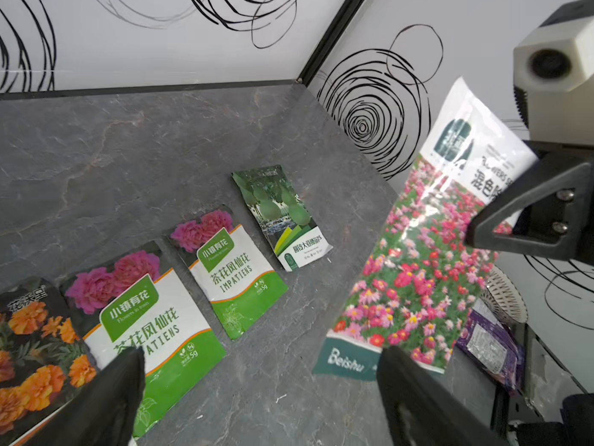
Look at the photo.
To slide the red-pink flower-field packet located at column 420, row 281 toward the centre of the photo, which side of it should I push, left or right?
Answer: right
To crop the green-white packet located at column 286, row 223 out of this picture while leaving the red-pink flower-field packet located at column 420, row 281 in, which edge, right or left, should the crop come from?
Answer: left
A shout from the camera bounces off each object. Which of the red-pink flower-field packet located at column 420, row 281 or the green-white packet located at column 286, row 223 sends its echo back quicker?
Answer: the red-pink flower-field packet
